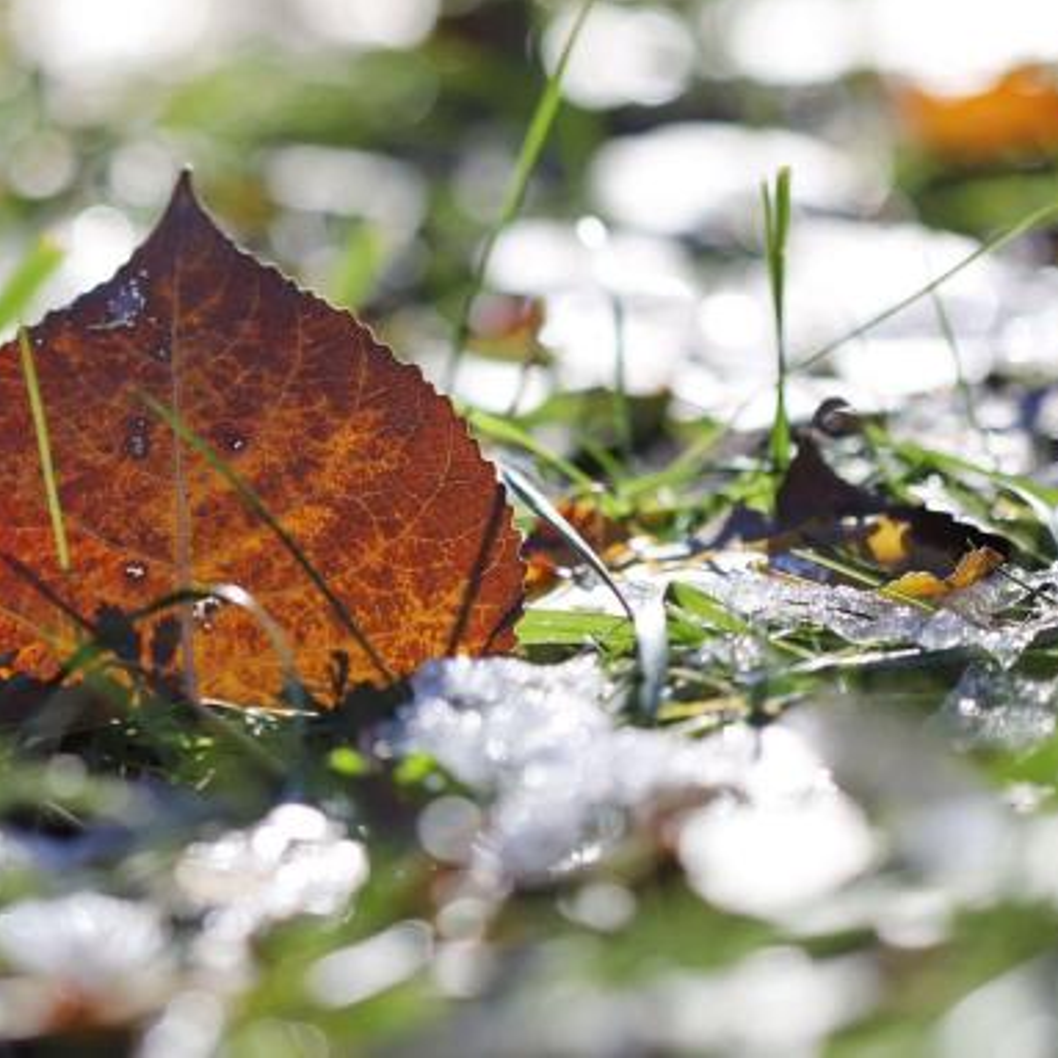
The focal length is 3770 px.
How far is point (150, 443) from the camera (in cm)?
32.1
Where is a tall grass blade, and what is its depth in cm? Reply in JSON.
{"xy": [777, 305], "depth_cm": 34.8}
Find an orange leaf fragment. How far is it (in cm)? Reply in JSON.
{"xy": [183, 504], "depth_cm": 32.2}
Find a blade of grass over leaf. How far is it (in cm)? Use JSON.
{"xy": [515, 189], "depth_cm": 36.7}
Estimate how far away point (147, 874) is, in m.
0.288
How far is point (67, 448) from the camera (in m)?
0.322
